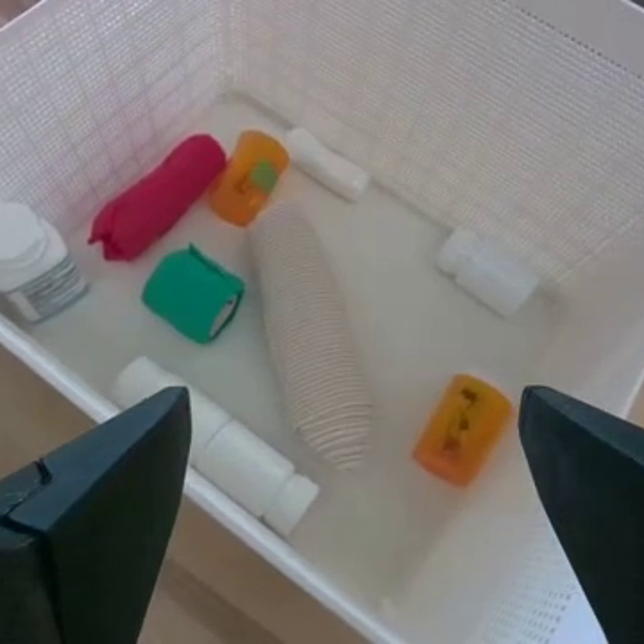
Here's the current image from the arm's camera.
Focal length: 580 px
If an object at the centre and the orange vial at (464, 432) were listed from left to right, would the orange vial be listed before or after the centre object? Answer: After.
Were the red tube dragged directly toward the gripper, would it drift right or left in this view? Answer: Right.
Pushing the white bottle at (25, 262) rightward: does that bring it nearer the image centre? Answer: Yes.
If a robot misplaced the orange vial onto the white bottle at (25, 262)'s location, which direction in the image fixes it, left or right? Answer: Right.
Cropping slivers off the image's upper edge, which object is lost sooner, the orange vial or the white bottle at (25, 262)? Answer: The white bottle.
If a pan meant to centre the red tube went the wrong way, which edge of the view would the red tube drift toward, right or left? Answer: Left.
